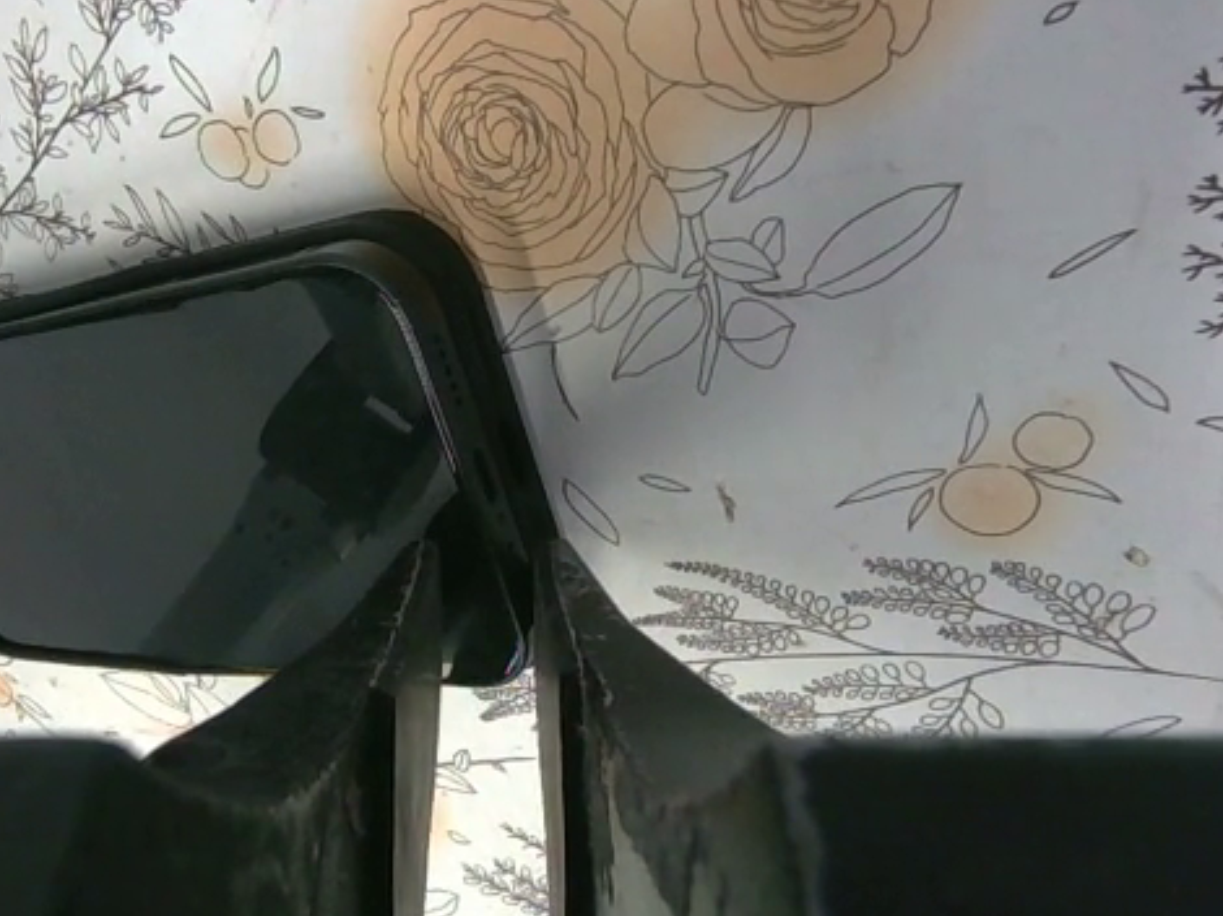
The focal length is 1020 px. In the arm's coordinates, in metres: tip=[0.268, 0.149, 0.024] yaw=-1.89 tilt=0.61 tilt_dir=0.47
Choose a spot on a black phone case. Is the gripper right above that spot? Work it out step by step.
Black phone case: pixel (407, 256)
Where the gripper would land: (484, 568)
Gap right in the image ~ -0.013 m
Gap up in the image ~ 0.045 m
Image right, in the arm's axes = (cos(yaw), sin(yaw)) = (cos(-1.89), sin(-1.89)) = (-0.314, -0.949)
Image up, in the arm's axes = (-sin(yaw), cos(yaw)) = (0.949, -0.314)
Move = gap right * image right + gap up * image up = -0.013 * (-0.314, -0.949) + 0.045 * (0.949, -0.314) = (0.047, -0.002) m
New position = tip + move = (0.268, 0.149) + (0.047, -0.002) = (0.315, 0.147) m
Length of the move = sqrt(0.047**2 + (-0.002)**2) = 0.047 m
Lined up (within 0.02 m)? 0.047 >= 0.02, so no
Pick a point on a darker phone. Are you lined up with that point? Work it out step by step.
Darker phone: pixel (162, 464)
Where the gripper would land: (484, 568)
Gap right in the image ~ -0.060 m
Gap up in the image ~ 0.004 m
Image right, in the arm's axes = (cos(yaw), sin(yaw)) = (cos(-1.89), sin(-1.89)) = (-0.314, -0.949)
Image up, in the arm's axes = (-sin(yaw), cos(yaw)) = (0.949, -0.314)
Move = gap right * image right + gap up * image up = -0.060 * (-0.314, -0.949) + 0.004 * (0.949, -0.314) = (0.023, 0.056) m
New position = tip + move = (0.268, 0.149) + (0.023, 0.056) = (0.291, 0.205) m
Length of the move = sqrt(0.023**2 + 0.056**2) = 0.061 m
Lined up (within 0.02 m)? 0.061 >= 0.02, so no
